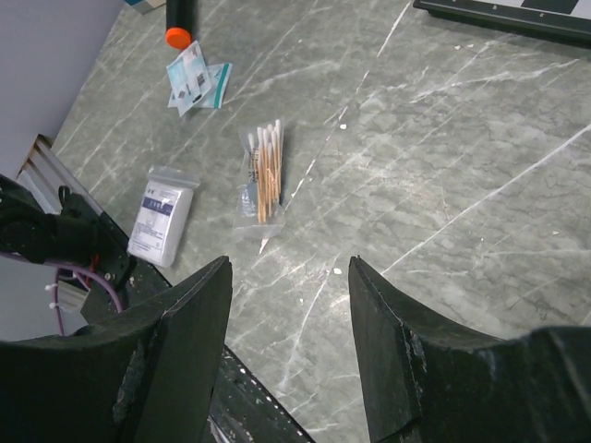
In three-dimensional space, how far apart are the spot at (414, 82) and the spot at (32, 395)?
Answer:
Measured in 3D, the distance from the spot at (414, 82) to the spot at (32, 395) is 35.3 centimeters.
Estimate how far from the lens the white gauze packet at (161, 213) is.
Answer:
The camera sees the white gauze packet at (161, 213) at a depth of 43.1 centimeters.
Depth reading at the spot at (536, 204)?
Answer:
The spot at (536, 204) is at a depth of 26.8 centimeters.
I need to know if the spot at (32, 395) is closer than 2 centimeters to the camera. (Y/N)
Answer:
N
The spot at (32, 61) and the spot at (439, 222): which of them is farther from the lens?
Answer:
Depth comparison of the spot at (32, 61) and the spot at (439, 222): the farther is the spot at (32, 61).
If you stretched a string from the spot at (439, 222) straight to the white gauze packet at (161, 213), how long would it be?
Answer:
The actual distance between the spot at (439, 222) and the white gauze packet at (161, 213) is close to 31.0 centimeters.
